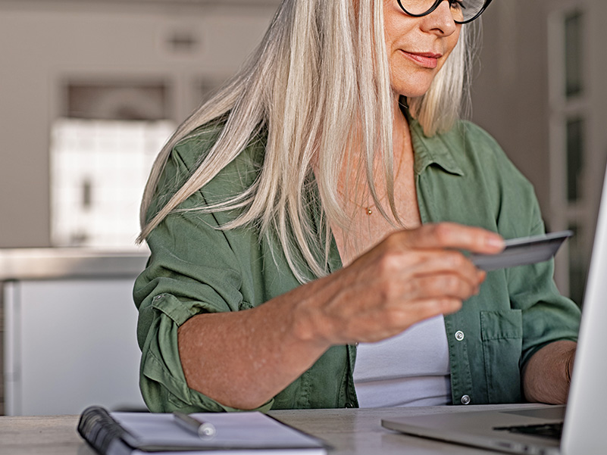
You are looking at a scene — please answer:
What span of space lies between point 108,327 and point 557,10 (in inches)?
142

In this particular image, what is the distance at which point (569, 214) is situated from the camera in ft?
17.0

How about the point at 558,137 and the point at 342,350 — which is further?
the point at 558,137

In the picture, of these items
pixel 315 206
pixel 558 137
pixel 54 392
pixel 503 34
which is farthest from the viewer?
pixel 503 34

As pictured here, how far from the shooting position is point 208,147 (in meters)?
1.41

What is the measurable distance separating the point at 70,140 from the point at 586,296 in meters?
7.07

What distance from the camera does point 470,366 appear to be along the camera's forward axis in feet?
4.75

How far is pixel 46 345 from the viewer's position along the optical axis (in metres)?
2.53

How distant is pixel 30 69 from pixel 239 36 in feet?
5.64

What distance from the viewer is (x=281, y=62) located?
55.9 inches

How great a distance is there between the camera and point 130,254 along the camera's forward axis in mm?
2577

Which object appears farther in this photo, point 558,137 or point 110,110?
point 110,110

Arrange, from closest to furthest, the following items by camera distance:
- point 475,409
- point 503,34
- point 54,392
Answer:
point 475,409, point 54,392, point 503,34

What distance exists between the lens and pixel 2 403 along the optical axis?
264cm

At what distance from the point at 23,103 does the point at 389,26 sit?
650 cm

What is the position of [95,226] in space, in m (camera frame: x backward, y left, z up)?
(-7.52, 1.70, 0.01)

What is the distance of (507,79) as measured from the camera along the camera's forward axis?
22.2 ft

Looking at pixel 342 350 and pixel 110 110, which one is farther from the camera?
pixel 110 110

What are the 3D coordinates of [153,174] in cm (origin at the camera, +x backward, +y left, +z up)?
(-145, 24, 8)

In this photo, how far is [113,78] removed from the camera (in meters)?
7.47

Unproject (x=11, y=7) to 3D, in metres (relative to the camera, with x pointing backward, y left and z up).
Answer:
(-7.29, 2.33, 1.76)

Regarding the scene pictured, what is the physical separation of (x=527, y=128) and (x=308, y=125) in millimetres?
5315

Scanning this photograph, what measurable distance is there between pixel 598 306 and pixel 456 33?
0.81m
